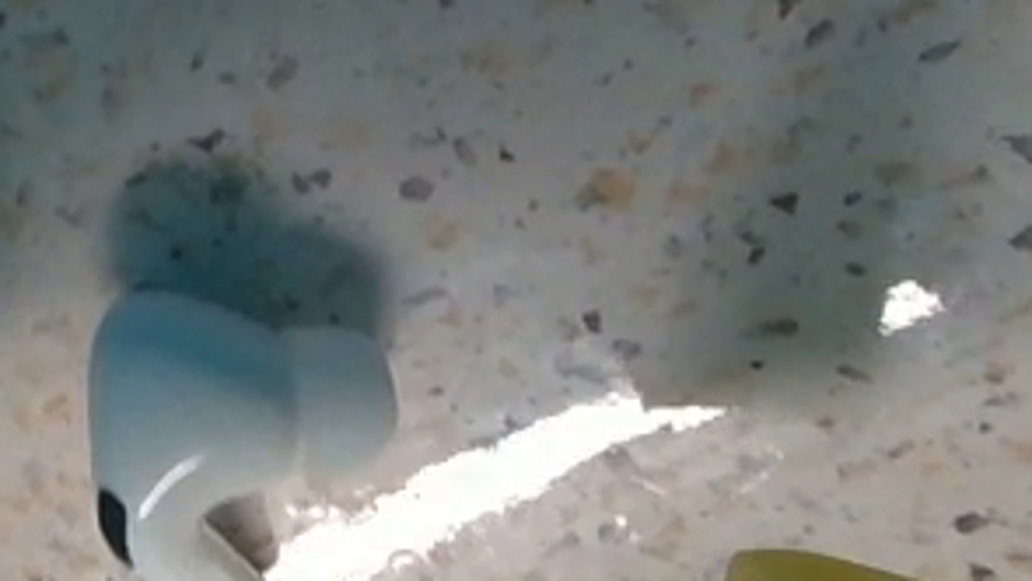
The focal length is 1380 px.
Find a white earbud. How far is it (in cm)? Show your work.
Position in the image: (218, 404)
Endpoints: (124, 555), (277, 334)
Apparent span = √((277 − 124)² + (555 − 334)²) = 269 px
Physical span ≈ 1.9 cm
Depth = focal length × physical span / apparent span = 1380 × 1.9 / 269 = 9.7 cm
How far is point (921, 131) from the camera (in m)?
0.10
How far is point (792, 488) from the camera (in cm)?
10.9
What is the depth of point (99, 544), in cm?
11.7
